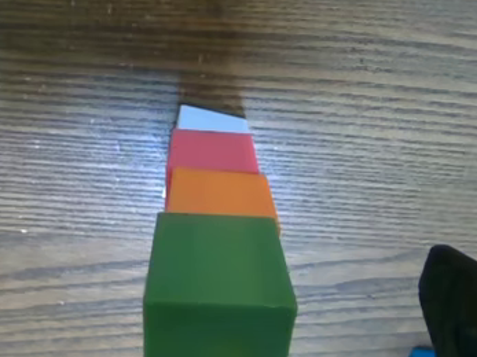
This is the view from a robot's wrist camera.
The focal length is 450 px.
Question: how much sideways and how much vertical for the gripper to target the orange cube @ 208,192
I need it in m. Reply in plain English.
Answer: 0.00 m to the right and 0.01 m up to line up with the orange cube @ 208,192.

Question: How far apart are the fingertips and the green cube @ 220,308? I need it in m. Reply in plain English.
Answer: 0.02 m from the fingertips.

